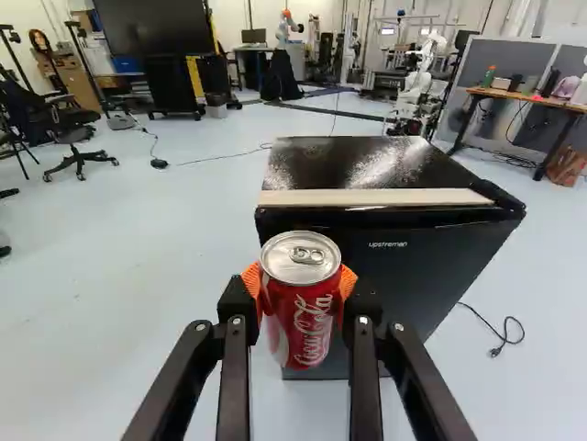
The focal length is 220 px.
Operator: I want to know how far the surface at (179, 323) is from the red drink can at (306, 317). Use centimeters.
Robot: 111.8 cm
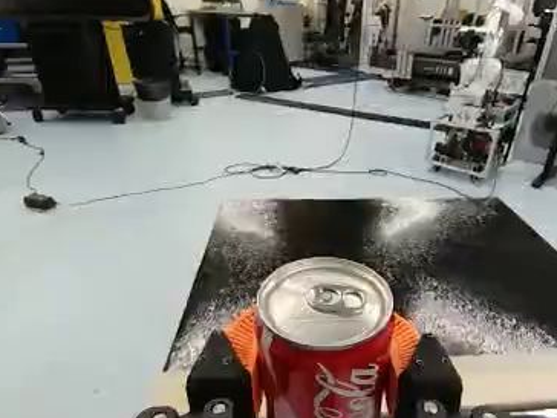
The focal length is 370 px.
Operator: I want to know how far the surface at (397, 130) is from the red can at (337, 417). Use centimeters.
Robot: 422.4 cm
